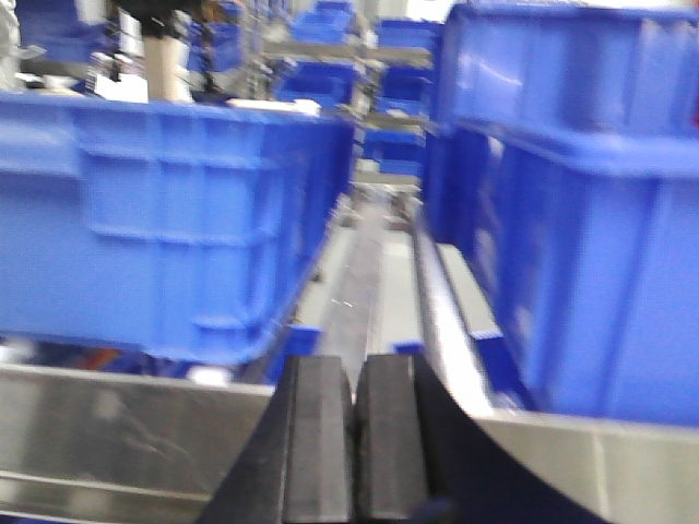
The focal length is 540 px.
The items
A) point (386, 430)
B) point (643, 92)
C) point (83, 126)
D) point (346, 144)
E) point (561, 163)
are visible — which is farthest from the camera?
point (346, 144)

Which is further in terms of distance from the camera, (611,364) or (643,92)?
(643,92)

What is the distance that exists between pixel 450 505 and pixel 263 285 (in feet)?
1.037

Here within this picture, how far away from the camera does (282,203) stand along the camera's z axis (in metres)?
0.396

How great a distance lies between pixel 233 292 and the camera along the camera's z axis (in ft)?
1.122

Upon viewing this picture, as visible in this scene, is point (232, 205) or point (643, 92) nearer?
point (232, 205)

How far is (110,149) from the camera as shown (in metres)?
0.314

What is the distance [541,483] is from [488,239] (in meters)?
0.452

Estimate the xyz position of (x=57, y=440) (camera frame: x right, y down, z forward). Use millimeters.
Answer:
(-162, 109, 301)

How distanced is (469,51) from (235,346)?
50.5 centimetres

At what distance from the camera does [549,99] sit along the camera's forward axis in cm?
70.1

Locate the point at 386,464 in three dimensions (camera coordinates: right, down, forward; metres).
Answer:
(0.006, 0.034, 0.083)

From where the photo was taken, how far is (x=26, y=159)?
1.020 feet

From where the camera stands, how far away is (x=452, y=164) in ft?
2.450

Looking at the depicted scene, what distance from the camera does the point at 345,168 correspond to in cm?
91.2

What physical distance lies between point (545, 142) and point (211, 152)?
0.623 ft

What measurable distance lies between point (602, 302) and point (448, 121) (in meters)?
0.480

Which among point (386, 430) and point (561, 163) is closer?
point (386, 430)

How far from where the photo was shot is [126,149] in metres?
0.314

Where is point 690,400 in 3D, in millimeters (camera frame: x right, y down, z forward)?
(189, 86, 299)

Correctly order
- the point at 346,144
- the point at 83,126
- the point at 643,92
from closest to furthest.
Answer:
the point at 83,126 < the point at 643,92 < the point at 346,144

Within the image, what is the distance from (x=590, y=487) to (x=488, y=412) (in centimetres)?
6.4

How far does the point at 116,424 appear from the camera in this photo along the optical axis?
0.973 ft
